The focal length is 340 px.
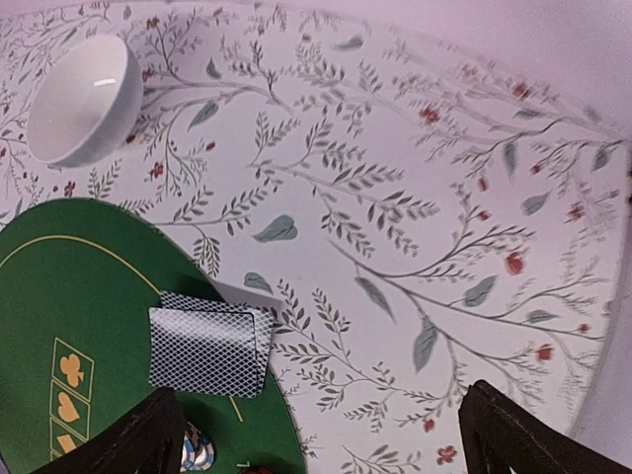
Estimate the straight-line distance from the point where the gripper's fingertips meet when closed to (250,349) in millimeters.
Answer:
135

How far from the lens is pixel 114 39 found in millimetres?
197

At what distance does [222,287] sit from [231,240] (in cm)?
3.4

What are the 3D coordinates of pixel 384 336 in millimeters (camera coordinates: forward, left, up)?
(210, -43, -66)

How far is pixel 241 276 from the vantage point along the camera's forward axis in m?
0.227

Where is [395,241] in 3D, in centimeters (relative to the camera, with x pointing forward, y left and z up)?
(21.7, -5.1, -0.4)

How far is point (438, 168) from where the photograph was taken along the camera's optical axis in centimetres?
21.9

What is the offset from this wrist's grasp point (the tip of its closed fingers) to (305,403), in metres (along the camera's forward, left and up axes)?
(0.116, 0.010, -0.062)

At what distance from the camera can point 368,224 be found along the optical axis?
0.220 m

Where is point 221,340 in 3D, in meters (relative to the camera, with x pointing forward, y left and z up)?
(0.219, 0.066, -0.072)

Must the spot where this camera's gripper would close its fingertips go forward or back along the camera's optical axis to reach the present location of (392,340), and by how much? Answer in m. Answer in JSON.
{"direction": "forward", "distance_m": 0.115}

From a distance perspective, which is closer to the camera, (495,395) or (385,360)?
(495,395)

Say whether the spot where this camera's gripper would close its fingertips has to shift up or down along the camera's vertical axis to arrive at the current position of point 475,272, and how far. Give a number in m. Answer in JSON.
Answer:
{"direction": "up", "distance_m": 0.028}

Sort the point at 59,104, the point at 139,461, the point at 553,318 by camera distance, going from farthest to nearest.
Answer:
the point at 59,104
the point at 553,318
the point at 139,461

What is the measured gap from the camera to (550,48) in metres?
0.194

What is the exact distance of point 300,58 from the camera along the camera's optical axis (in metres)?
0.243

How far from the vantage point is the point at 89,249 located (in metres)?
0.246

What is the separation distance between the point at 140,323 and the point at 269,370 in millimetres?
108

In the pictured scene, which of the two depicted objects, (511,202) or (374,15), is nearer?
(511,202)

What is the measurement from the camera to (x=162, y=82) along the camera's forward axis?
25.9cm

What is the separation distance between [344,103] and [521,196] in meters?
0.146

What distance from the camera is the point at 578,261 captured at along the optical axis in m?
0.197

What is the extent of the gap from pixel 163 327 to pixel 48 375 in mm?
168

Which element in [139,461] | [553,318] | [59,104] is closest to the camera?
[139,461]

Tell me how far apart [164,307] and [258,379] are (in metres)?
0.085

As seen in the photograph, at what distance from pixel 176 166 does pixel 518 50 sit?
0.295m

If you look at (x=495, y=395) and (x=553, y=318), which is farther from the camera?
(x=553, y=318)
